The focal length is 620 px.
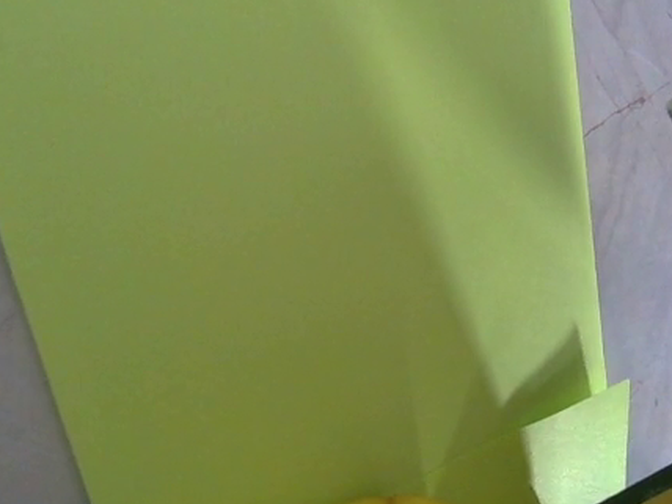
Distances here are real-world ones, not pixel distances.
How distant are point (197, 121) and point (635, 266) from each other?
101mm

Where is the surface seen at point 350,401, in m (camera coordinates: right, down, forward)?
(0.002, 0.022, 0.089)

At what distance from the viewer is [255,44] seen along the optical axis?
7.9cm

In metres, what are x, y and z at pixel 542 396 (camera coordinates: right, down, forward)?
(0.040, 0.028, 0.114)

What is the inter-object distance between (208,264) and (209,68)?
23mm

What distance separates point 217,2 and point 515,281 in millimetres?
66

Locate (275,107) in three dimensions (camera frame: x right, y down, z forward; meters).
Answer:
(-0.008, -0.018, 0.081)

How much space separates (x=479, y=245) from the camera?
0.339 ft

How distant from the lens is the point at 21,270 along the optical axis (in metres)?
0.07

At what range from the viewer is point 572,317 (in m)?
0.12

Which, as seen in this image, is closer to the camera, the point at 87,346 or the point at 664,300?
the point at 87,346

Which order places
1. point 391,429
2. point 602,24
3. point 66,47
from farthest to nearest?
point 602,24 > point 391,429 > point 66,47

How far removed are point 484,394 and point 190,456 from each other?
53mm

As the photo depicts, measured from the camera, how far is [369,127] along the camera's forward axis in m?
0.09

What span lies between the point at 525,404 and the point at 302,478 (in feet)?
0.16

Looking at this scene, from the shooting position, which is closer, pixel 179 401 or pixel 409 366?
pixel 179 401

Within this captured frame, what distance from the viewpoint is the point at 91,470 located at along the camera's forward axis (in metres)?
0.07

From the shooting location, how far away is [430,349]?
0.10 m

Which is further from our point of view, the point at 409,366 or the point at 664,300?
the point at 664,300

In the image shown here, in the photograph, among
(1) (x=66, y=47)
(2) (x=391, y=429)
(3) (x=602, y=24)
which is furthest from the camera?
(3) (x=602, y=24)

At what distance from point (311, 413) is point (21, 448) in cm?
3.6

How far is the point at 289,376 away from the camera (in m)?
0.08

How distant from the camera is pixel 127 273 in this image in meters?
0.07
